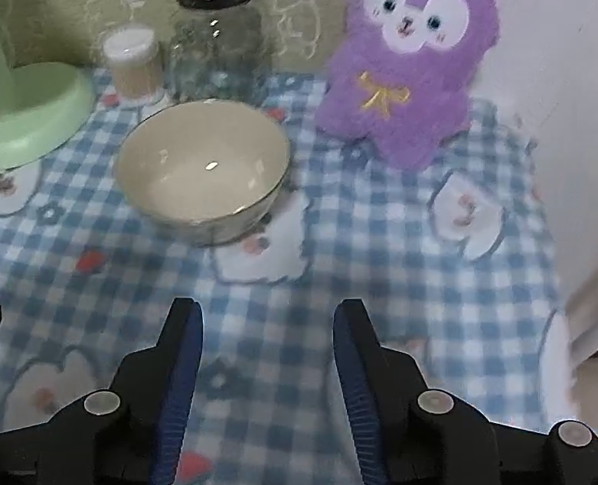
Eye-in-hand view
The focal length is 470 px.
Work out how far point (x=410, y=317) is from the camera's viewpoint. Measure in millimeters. 333
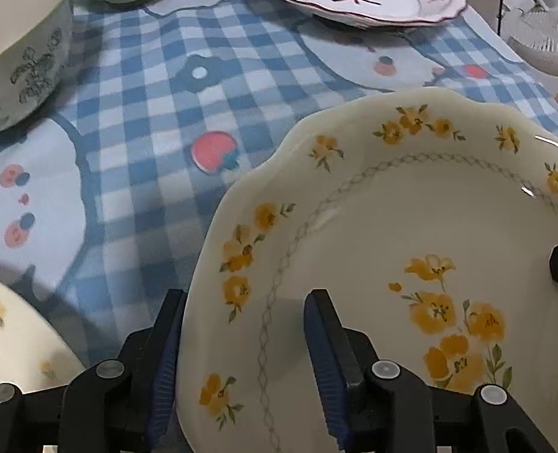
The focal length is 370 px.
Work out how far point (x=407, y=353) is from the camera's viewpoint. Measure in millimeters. 128
